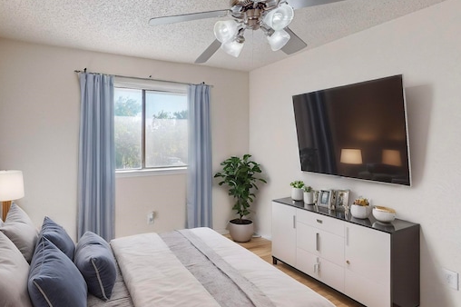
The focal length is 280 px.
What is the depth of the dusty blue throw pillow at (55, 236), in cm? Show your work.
Endpoints: (45, 216), (73, 261)
Actual span ~ 36.3 cm
Span in pixels = sqrt((73 - 45)**2 + (261 - 216)**2) = 53 px
Depth = focal length * actual span / span in pixels = 280 * 36.3 / 53 = 191.8 cm
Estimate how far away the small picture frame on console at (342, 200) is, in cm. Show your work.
Endpoints: (343, 189), (343, 211)
Actual span ~ 23.6 cm
Span in pixels = 211 - 189 = 22 px
Depth = focal length * actual span / span in pixels = 280 * 23.6 / 22 = 300.4 cm
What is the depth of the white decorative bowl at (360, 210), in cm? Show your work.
Endpoints: (350, 211), (370, 211)
Actual span ~ 19.8 cm
Span in pixels = 370 - 350 = 20 px
Depth = focal length * actual span / span in pixels = 280 * 19.8 / 20 = 277.2 cm
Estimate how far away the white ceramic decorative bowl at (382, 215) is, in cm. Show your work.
Endpoints: (372, 211), (395, 216)
Actual span ~ 21.8 cm
Span in pixels = sqrt((395 - 372)**2 + (216 - 211)**2) = 24 px
Depth = focal length * actual span / span in pixels = 280 * 21.8 / 24 = 254.3 cm
